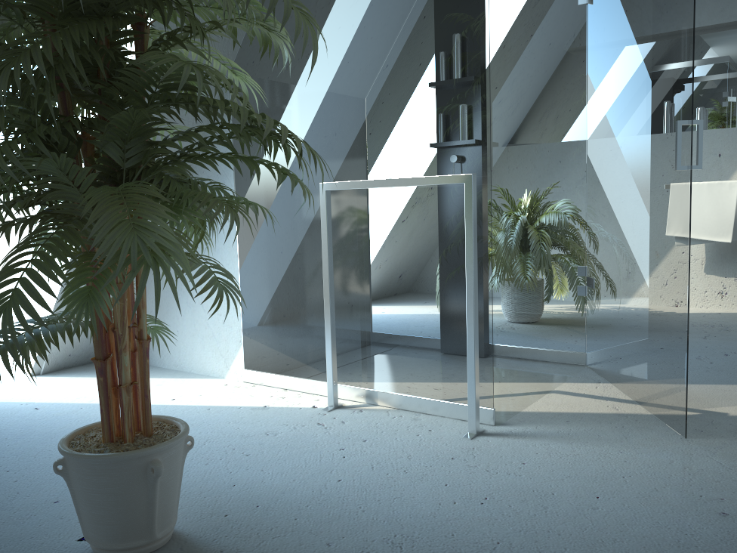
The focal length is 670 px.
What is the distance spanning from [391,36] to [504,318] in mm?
1545

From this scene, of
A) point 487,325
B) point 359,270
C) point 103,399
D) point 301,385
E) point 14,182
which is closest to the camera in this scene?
point 14,182

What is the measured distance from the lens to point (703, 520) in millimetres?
1581

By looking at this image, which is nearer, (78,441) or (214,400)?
(78,441)

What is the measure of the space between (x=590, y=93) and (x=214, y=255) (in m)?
1.83

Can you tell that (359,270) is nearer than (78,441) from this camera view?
No

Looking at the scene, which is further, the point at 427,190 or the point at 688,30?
the point at 427,190

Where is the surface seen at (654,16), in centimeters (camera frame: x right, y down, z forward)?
(97, -88, 227)

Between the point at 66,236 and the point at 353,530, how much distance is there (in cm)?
92

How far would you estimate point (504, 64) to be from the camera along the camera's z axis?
10.5ft

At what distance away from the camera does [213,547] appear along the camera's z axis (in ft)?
5.03

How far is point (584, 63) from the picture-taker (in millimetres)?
2995

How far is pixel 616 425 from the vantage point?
2.28m

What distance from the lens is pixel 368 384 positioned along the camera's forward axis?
262 cm

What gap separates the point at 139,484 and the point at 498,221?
2297 mm

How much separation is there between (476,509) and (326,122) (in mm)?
1565

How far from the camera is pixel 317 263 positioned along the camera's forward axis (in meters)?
2.70

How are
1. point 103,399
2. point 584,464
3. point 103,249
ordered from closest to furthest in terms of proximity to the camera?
point 103,249
point 103,399
point 584,464

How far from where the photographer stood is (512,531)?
5.12ft

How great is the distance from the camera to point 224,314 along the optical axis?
10.0ft

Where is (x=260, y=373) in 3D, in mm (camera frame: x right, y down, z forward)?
(-477, 428, 2952)

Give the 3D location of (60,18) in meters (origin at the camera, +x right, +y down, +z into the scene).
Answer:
(-0.62, -0.52, 1.35)

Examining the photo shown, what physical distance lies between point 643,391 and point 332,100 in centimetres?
160
